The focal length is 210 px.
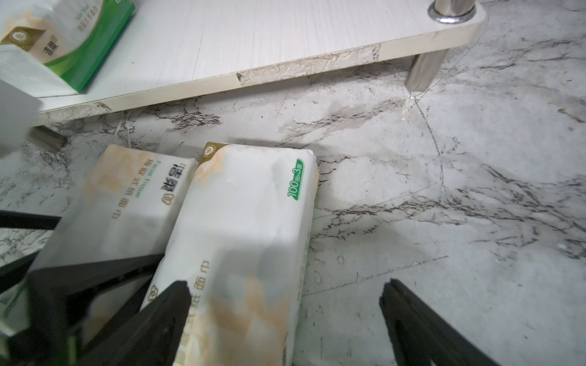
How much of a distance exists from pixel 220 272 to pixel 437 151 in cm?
19.9

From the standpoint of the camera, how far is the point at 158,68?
7.90 inches

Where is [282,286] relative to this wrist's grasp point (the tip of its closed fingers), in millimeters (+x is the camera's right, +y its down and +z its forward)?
(-2, 5, 16)

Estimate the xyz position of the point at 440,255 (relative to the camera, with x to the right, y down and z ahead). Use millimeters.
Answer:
(115, 53, 152)

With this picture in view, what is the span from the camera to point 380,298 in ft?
0.48

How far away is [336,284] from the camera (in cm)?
15.7

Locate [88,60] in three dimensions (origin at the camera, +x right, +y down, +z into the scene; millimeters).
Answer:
(-197, -110, 205)

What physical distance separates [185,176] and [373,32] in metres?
0.18

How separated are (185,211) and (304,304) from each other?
0.354 ft

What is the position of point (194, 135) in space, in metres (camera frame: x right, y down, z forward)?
(-0.109, -0.047, 0.247)

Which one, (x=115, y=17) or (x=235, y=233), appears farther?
(x=115, y=17)

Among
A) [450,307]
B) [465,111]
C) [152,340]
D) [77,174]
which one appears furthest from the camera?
[77,174]

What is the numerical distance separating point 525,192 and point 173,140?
339mm

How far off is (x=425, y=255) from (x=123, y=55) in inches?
13.42

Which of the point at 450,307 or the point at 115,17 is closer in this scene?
the point at 450,307

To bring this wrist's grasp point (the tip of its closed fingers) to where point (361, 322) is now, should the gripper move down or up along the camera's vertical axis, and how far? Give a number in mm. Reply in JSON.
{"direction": "down", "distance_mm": 44}

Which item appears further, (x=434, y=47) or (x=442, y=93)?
(x=442, y=93)

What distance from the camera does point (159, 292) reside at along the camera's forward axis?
12.0 centimetres

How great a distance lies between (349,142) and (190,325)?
0.18 metres

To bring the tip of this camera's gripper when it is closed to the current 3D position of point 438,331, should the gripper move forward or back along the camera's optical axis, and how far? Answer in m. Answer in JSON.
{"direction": "back", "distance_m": 0.028}

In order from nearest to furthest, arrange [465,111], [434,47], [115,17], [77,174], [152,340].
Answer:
[152,340] < [434,47] < [465,111] < [115,17] < [77,174]

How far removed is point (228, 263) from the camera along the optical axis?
0.387 feet

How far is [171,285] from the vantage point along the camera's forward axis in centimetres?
8.9

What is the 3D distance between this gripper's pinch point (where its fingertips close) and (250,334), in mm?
31

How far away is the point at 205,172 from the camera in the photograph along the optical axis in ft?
0.49

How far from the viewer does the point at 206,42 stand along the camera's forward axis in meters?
0.20

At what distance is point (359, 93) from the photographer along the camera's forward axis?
22.5 centimetres
